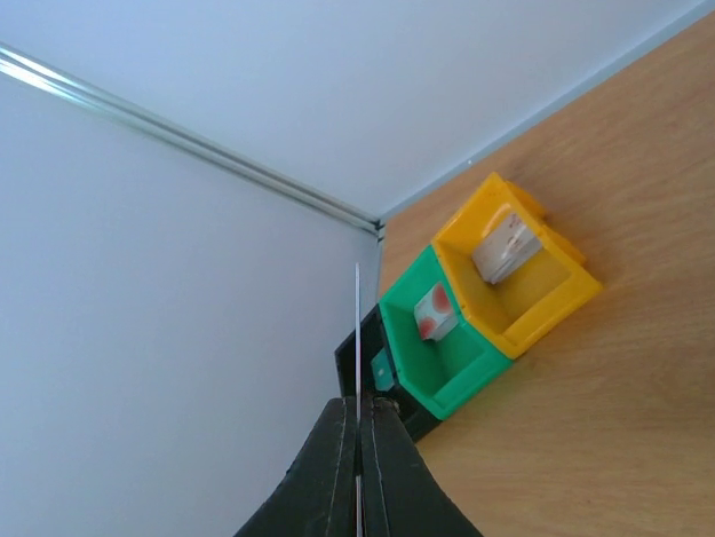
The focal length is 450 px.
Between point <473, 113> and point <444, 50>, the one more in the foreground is point <444, 50>.
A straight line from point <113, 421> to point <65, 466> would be 0.068 m long.
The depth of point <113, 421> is 0.581 m.
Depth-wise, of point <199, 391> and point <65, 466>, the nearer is point <65, 466>.
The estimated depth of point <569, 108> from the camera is 0.566 m.
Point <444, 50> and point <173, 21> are 0.341 m apart.
